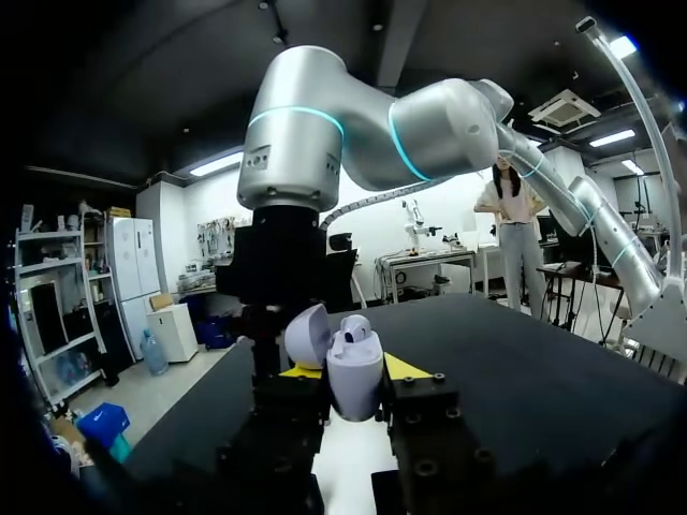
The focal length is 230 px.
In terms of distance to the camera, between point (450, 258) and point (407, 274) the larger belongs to point (407, 274).
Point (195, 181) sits 2.97 m from the camera.
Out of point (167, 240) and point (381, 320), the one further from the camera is point (167, 240).
